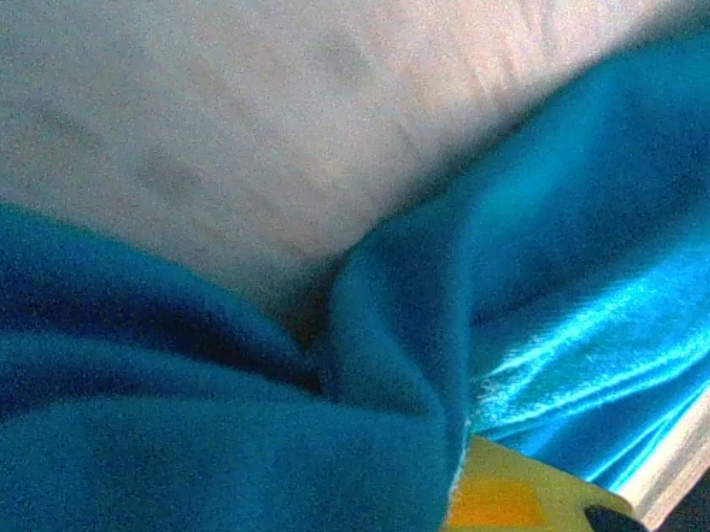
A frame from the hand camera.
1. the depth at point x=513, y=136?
7.4 centimeters
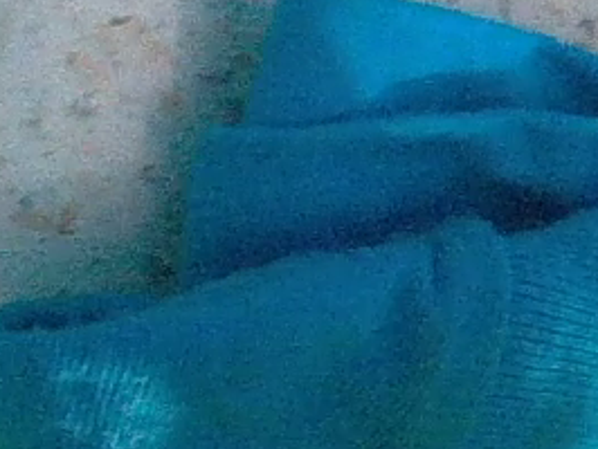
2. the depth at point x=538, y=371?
7.9 centimeters
